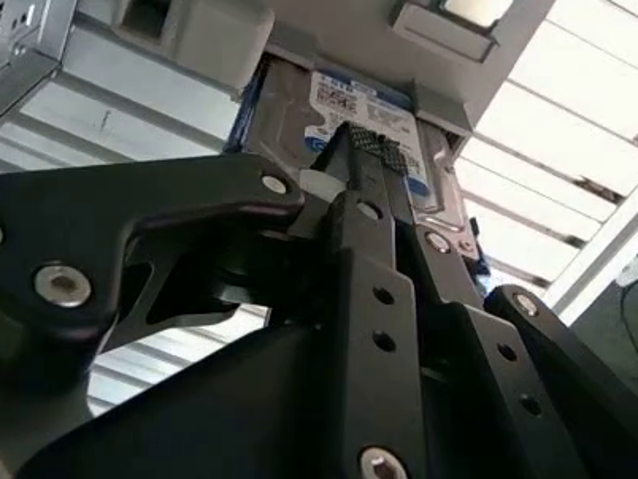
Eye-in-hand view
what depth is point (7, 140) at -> 40.4 centimeters.
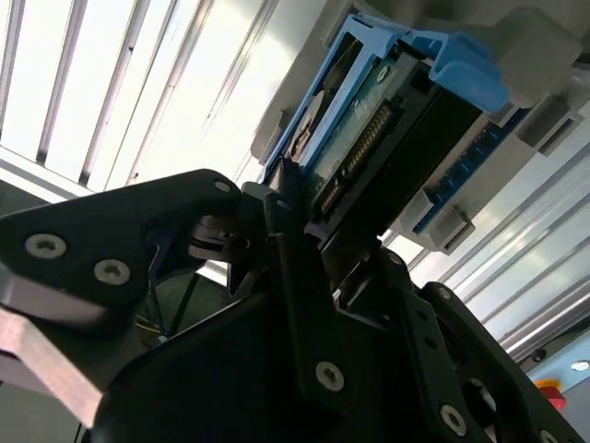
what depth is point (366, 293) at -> 11.9 centimeters.
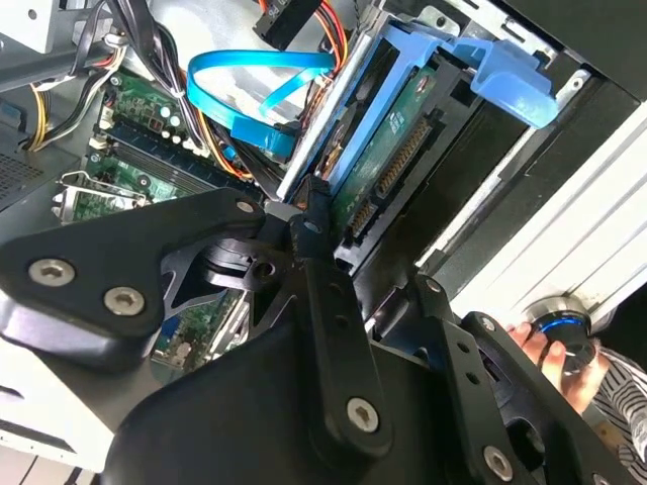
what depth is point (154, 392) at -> 6.1 centimeters.
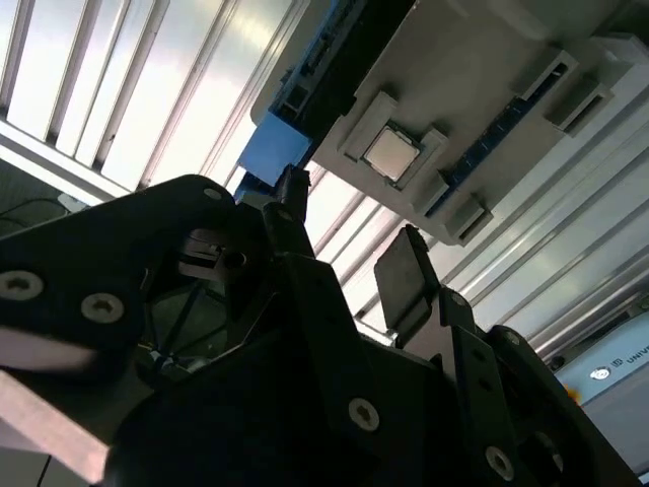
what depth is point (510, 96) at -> 28.9 centimeters.
